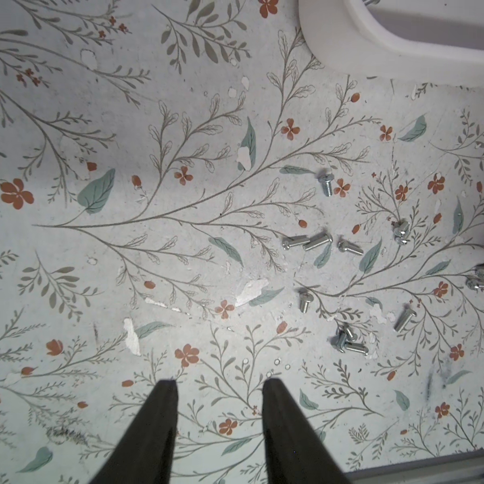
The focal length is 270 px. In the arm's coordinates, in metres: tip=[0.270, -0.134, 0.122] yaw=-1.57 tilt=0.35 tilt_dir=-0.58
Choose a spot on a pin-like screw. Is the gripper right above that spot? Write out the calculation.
Pin-like screw: pixel (344, 246)
Going straight down, the gripper lands at: (195, 282)
Error right in the image ≈ 0.119 m
Error up in the image ≈ 0.023 m
Image right, in the arm's axes = (cos(yaw), sin(yaw)) = (cos(-1.57), sin(-1.57)) = (0.001, -1.000)
Image up, in the arm's axes = (-sin(yaw), cos(yaw)) = (1.000, 0.001)
Move = error right · image right + error up · image up = 0.119 · (0.001, -1.000) + 0.023 · (1.000, 0.001) = (0.023, -0.119) m
Goal = tip + move = (0.270, -0.134) + (0.023, -0.119) = (0.293, -0.253) m
Distance to move = √(0.023² + (-0.119)²) = 0.121 m
Lined up (within 0.02 m)? 0.121 ≥ 0.02, so no
